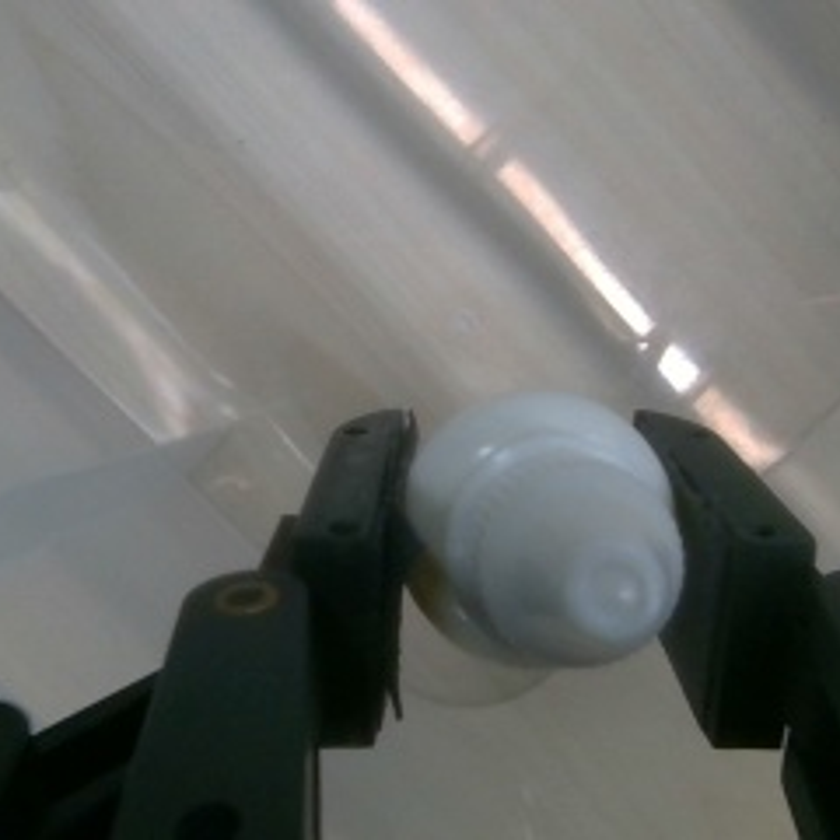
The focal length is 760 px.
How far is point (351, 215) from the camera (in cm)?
17.0
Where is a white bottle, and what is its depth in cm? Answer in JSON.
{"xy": [547, 579], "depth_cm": 7.0}
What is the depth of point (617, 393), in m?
0.176
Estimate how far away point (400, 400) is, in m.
0.175
